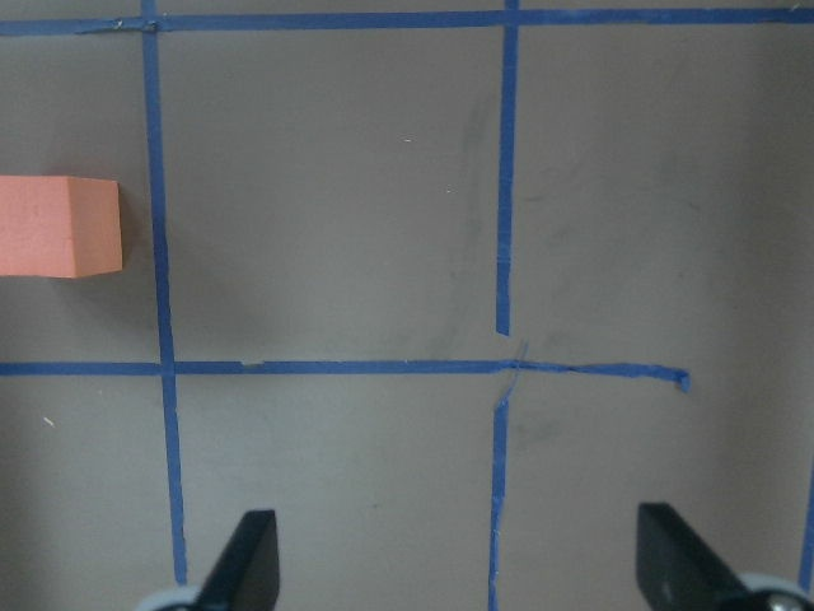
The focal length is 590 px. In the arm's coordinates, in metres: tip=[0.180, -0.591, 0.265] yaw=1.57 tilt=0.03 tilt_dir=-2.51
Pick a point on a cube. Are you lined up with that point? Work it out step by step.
Cube: at (60, 229)
Going straight down, the gripper lands at: (434, 353)
Gap right in the image ≈ -0.226 m
Gap up in the image ≈ 0.092 m
Image right, in the arm's axes = (cos(yaw), sin(yaw)) = (cos(1.57), sin(1.57)) = (0.001, 1.000)
Image up, in the arm's axes = (-sin(yaw), cos(yaw)) = (-1.000, 0.001)
Move = gap right × image right + gap up × image up = -0.226 × (0.001, 1.000) + 0.092 × (-1.000, 0.001) = (-0.092, -0.226) m
New position = tip + move = (0.180, -0.591) + (-0.092, -0.226) = (0.088, -0.817) m
Distance to move = √((-0.092)² + (-0.226)²) = 0.244 m
Lined up (within 0.02 m)? 0.244 ≥ 0.02, so no
